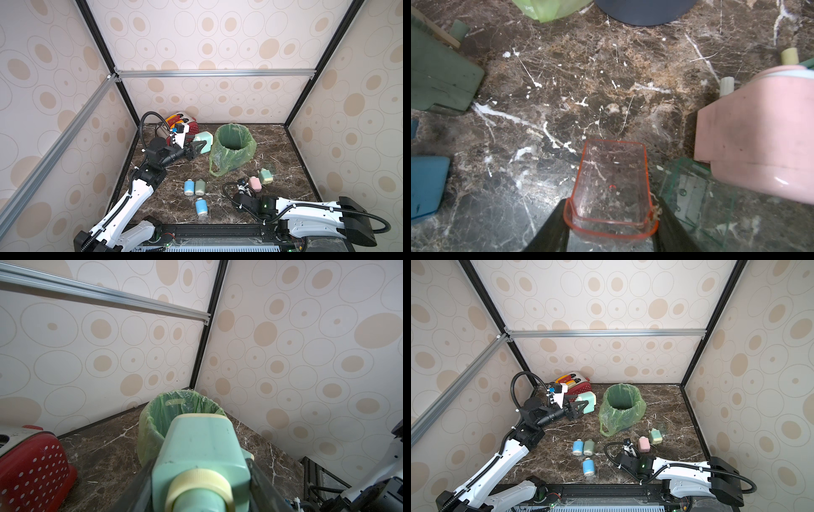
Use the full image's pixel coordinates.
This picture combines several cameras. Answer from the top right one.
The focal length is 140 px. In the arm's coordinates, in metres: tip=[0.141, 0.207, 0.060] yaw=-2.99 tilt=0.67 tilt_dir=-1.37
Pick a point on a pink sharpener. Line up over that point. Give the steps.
Pink sharpener: at (759, 142)
Spot straight below the gripper: (614, 189)
Offset right in the image: about 0.082 m
Offset up in the image: about 0.038 m
Image right, in the arm's axes = (cos(yaw), sin(yaw)) = (cos(-2.99), sin(-2.99)) = (-0.989, -0.151)
Image up, in the arm's axes = (-sin(yaw), cos(yaw)) = (0.151, -0.989)
Move = offset right * image right + offset up * image up = 0.082 * (-0.989, -0.151) + 0.038 * (0.151, -0.989) = (-0.075, -0.050) m
Goal = tip + move = (0.141, 0.207) + (-0.075, -0.050) = (0.066, 0.157) m
Length of the move = sqrt((-0.075)^2 + (-0.050)^2) = 0.090 m
Lined up to begin with (within 0.02 m)? 0.090 >= 0.02, so no
